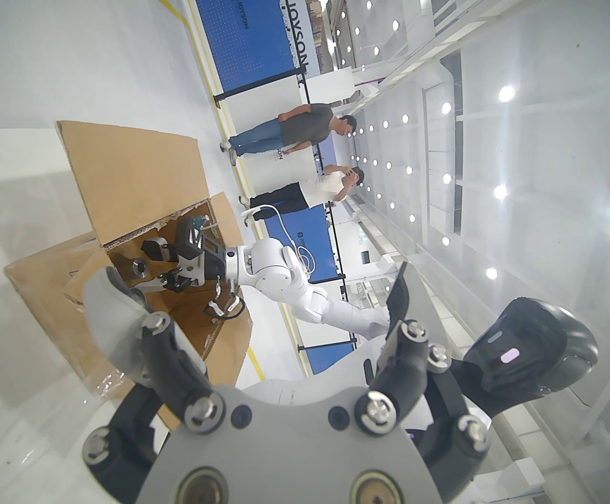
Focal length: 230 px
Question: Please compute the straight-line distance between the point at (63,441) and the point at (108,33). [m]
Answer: 1.997 metres

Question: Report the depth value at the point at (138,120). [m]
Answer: 1.381 metres

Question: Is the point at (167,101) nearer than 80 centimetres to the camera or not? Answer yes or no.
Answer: no

